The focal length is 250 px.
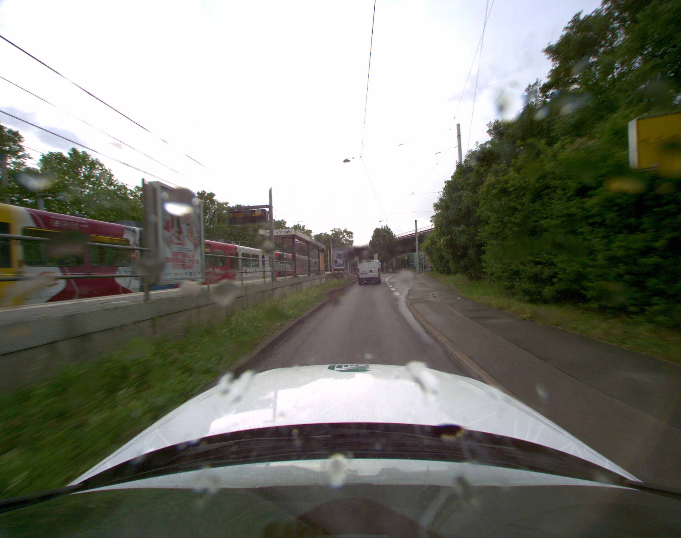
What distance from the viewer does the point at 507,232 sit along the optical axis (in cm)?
742

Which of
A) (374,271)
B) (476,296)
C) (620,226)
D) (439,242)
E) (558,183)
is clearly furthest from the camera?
(374,271)

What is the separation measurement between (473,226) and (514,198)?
5.57 meters

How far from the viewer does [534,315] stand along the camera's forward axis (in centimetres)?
607

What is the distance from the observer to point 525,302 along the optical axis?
732 centimetres

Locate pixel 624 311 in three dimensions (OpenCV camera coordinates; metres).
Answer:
(5.38, 0.85, 4.91)

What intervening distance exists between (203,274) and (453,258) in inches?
566

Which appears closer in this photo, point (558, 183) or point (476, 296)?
point (558, 183)

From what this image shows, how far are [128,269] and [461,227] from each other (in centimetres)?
1437

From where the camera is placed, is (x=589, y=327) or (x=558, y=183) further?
(x=558, y=183)

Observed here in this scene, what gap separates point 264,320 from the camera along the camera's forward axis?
6.40 meters

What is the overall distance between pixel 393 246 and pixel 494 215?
5882cm

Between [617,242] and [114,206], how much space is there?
135ft

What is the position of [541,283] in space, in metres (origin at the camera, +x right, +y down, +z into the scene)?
(5.19, 0.42, 6.74)

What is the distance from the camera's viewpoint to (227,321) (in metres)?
5.87

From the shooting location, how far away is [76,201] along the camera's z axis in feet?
89.3

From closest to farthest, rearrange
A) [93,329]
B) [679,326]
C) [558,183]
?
[93,329]
[679,326]
[558,183]

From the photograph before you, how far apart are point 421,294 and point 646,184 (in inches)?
347

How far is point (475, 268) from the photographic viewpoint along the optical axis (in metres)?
14.3

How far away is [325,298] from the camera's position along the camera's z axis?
11.9 meters

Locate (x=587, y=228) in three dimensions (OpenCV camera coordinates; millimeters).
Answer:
(5171, -814, 5446)

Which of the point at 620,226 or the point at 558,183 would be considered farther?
the point at 558,183

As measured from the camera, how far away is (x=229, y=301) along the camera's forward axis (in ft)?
22.3
